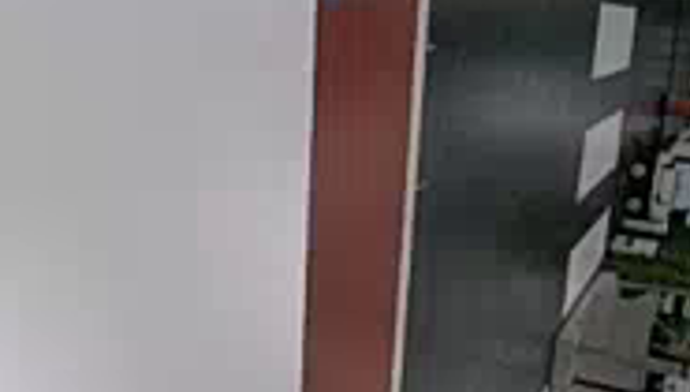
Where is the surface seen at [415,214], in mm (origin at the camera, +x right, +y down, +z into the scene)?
(261, 74, 3226)

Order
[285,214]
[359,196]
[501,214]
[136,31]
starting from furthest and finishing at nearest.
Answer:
[501,214]
[359,196]
[285,214]
[136,31]

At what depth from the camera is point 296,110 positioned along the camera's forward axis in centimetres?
43.2

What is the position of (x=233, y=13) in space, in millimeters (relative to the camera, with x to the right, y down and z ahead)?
(-52, -83, 367)

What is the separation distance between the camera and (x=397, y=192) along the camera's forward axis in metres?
2.98

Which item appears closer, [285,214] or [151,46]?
[151,46]

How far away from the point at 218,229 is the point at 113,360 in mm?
83

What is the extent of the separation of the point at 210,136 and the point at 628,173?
9622mm

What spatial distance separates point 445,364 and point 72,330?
3.72 metres

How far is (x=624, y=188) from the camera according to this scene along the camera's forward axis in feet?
30.92

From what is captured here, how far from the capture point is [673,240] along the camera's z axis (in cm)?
928.2

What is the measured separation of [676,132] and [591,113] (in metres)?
6.56

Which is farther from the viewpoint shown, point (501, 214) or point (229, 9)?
point (501, 214)

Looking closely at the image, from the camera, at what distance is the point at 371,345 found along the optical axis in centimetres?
296.0

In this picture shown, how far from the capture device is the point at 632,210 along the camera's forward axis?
945.7 centimetres

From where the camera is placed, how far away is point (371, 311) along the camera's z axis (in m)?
2.91

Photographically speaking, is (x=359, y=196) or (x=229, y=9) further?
(x=359, y=196)

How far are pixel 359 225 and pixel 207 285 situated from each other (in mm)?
2326

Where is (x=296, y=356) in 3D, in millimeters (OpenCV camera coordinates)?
(-30, 95, 477)

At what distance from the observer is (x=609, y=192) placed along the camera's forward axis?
8.52m

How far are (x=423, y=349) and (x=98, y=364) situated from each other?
129.96 inches

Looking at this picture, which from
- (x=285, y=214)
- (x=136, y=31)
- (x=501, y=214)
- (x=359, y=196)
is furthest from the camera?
(x=501, y=214)

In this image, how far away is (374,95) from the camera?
2666 millimetres
